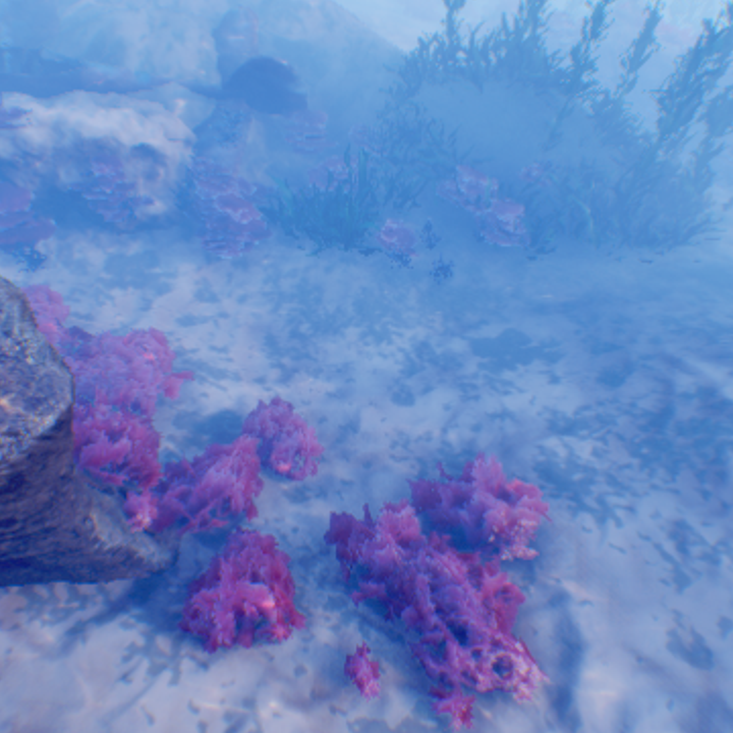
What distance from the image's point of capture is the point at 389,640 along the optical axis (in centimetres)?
637

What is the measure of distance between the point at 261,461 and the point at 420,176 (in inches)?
332

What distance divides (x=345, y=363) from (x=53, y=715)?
769 cm

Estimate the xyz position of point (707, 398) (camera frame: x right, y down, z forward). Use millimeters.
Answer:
(4876, 432, 9397)

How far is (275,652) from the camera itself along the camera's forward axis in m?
5.88

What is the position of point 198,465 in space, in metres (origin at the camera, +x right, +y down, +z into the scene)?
(-2.04, 1.18, 7.93)

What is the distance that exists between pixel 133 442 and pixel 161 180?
27.9 feet

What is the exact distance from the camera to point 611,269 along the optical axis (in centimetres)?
1350

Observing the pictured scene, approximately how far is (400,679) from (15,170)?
39.9ft

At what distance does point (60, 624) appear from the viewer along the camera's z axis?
224 inches

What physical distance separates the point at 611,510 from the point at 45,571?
631 cm

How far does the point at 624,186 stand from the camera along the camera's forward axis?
15.0 metres

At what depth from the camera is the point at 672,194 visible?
16.1 m

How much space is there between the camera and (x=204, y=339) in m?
12.1

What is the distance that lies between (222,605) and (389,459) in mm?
3951

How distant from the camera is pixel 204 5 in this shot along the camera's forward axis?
61.2ft

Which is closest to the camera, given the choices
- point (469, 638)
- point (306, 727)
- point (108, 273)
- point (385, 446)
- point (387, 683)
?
point (306, 727)

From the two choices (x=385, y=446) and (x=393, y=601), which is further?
(x=385, y=446)

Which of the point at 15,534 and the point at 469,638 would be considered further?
the point at 469,638

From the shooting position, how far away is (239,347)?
12098mm

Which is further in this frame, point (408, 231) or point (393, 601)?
point (408, 231)

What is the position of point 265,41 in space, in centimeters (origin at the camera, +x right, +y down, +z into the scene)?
(-269, -868, 1696)

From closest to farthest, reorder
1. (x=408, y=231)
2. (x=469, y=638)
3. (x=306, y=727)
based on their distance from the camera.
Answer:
(x=306, y=727) < (x=469, y=638) < (x=408, y=231)
